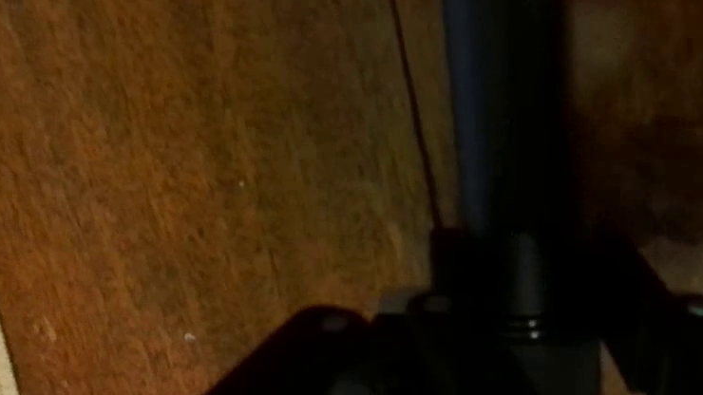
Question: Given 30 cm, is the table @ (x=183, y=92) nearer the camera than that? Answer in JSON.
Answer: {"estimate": true}

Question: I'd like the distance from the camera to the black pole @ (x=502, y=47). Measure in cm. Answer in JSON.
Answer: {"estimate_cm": 14.1}

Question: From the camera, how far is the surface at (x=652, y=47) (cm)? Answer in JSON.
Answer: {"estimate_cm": 15.0}

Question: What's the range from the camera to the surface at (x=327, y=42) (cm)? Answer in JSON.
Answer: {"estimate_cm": 17.7}

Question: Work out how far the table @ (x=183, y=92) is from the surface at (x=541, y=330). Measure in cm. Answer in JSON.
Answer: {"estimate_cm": 11.4}

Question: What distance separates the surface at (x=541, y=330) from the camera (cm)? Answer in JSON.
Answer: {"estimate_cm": 15.1}

